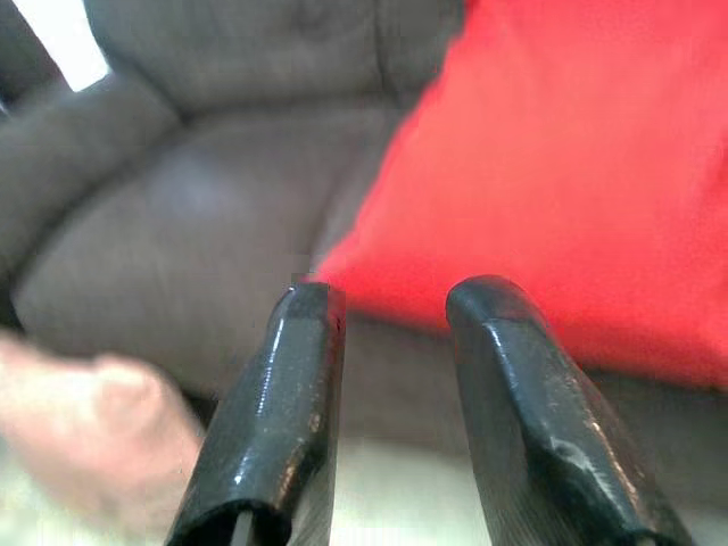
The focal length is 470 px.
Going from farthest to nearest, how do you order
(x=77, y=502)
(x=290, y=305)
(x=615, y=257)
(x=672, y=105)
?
(x=77, y=502) > (x=672, y=105) > (x=615, y=257) > (x=290, y=305)

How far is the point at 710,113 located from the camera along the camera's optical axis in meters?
0.362

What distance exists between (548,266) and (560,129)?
13.6 cm

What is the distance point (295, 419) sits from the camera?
5.8 cm

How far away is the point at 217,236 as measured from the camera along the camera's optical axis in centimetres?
60.0

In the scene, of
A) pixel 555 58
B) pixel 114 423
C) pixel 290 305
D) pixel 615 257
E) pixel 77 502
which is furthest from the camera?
pixel 77 502

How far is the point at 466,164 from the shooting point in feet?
1.293

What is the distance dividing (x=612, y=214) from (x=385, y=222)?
0.173 m

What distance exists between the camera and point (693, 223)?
1.013ft

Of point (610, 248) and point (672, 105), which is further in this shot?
point (672, 105)

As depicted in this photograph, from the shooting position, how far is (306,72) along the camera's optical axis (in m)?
0.847

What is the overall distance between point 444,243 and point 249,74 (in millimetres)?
682

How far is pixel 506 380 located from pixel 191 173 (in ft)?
2.558

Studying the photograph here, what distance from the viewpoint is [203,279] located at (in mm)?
574

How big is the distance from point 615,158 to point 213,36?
0.787 m

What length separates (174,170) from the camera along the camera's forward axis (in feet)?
2.568

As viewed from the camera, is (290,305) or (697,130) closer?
(290,305)

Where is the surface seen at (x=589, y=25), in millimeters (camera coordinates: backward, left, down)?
(-498, -238, -267)

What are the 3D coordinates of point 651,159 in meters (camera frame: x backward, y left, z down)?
(-0.342, -0.209, -0.083)

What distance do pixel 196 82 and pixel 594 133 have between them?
0.796 metres

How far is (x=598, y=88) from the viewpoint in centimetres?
41.3

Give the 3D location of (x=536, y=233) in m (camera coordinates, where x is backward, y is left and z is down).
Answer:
(-0.337, -0.121, -0.028)

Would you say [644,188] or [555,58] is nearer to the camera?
[644,188]
